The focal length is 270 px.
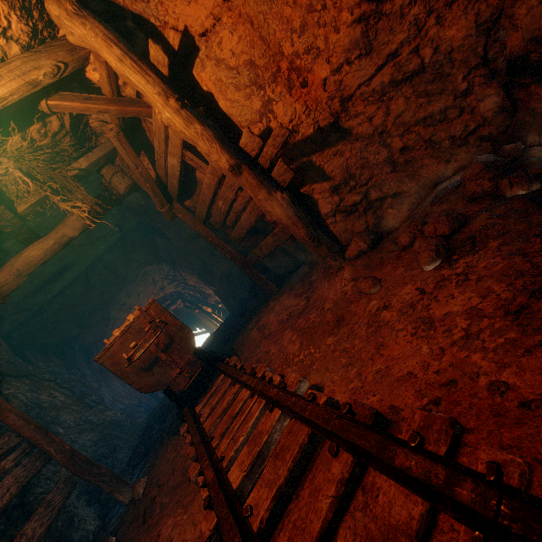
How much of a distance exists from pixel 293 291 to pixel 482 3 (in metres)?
3.84

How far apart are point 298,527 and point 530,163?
2.72 m

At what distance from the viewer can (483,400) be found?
1.07 metres

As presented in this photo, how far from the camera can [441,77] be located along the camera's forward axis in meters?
2.14

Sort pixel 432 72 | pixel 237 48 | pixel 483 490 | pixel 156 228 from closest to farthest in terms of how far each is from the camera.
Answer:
1. pixel 483 490
2. pixel 432 72
3. pixel 237 48
4. pixel 156 228

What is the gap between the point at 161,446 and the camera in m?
4.66

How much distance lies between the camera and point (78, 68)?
324 cm

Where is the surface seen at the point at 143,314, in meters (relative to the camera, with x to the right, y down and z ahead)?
(-1.71, 0.58, 3.63)

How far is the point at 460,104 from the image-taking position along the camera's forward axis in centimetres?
221

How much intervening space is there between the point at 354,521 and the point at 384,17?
3.03 metres

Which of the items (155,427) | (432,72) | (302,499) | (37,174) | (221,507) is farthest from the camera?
(155,427)

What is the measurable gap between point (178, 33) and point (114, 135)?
181 cm

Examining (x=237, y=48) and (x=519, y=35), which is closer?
(x=519, y=35)

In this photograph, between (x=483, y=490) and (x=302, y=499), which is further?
(x=302, y=499)

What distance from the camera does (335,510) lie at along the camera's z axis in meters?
1.18

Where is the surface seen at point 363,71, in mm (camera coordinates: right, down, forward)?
(810, -1742, 2367)

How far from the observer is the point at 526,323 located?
1168 mm

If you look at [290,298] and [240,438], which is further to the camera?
[290,298]

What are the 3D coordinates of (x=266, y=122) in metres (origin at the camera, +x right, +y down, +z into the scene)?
(-0.05, -1.66, 3.02)

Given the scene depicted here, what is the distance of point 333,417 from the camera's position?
55.7 inches

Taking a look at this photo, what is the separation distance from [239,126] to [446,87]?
6.91 ft

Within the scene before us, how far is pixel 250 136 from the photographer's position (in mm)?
2996

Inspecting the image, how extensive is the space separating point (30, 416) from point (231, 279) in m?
5.47
